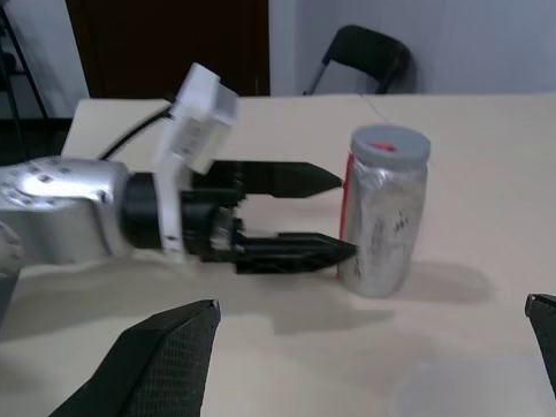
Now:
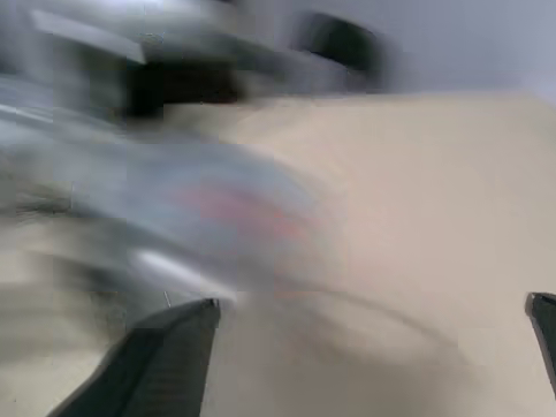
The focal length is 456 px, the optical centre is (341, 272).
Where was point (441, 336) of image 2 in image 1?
hidden
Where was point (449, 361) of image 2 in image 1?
hidden
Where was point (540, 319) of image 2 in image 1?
on the gripper
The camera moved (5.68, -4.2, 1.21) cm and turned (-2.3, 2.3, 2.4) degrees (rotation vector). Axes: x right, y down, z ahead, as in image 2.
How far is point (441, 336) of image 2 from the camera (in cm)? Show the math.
Same point in image 1: hidden, so can't triangulate
Depth by eye ≈ 32.1 cm
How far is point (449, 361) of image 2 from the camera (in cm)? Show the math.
Same point in image 1: hidden, so can't triangulate
Depth by eye ≈ 30.0 cm
